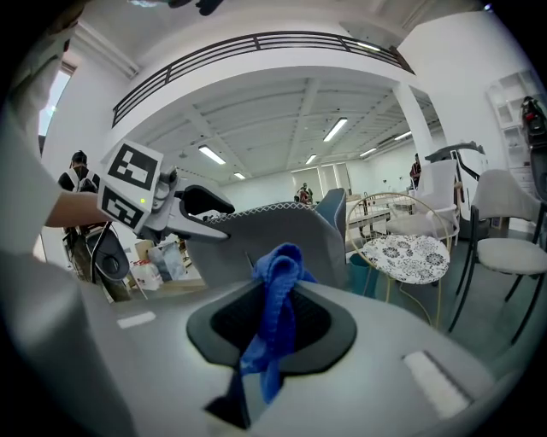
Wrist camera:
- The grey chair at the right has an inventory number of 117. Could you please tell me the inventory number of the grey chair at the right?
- 117
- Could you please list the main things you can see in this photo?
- I can see a gripper, a blue cloth, several chairs, a black-and-white marker cube, a balcony railing and ceiling lights.
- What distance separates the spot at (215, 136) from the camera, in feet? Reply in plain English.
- Estimated at 7.5 ft.
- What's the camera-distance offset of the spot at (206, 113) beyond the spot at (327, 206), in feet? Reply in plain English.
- Around 2.7 ft, I think.
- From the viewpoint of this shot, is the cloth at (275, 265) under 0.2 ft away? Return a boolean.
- false
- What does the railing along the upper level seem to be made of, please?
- Dark-painted metal
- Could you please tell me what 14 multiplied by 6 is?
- 84
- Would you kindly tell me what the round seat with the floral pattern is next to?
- The floral-patterned seat is next to a grey chair with dark legs.
